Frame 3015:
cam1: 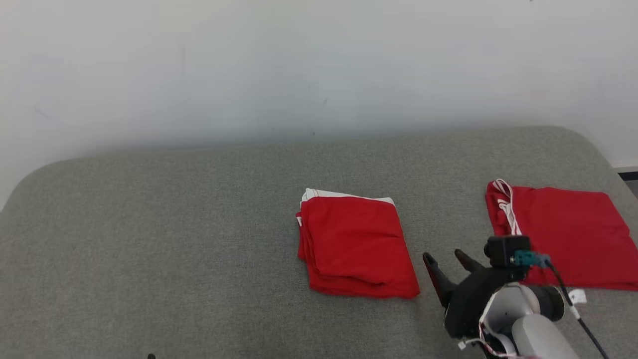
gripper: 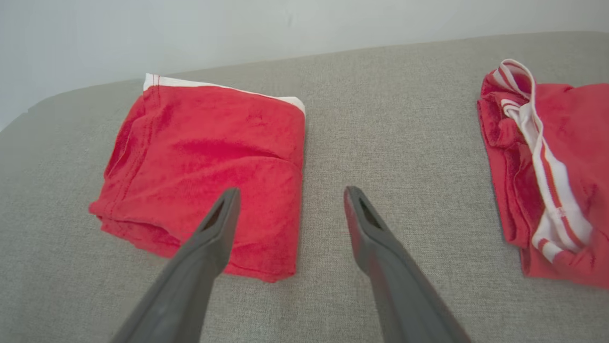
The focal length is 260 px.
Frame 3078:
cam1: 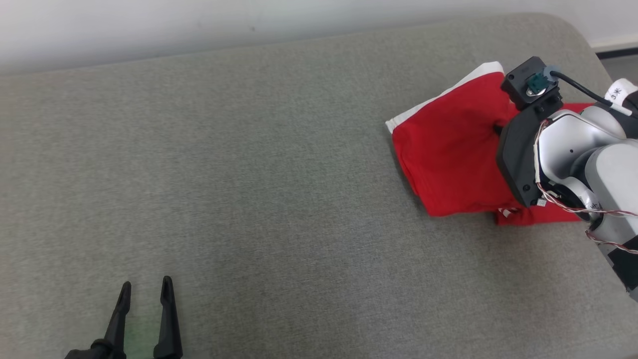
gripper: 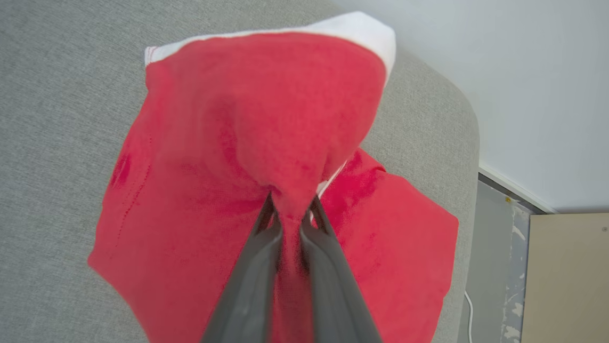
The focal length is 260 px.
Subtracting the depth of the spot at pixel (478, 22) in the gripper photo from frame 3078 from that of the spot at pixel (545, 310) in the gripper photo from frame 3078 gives 255mm.
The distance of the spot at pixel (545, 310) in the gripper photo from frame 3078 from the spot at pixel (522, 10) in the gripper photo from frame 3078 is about 755mm.
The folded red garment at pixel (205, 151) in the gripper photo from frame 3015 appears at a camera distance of 208mm.
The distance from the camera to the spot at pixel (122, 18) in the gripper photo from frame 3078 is 201mm.
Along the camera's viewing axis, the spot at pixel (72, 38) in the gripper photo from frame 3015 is 573mm out.
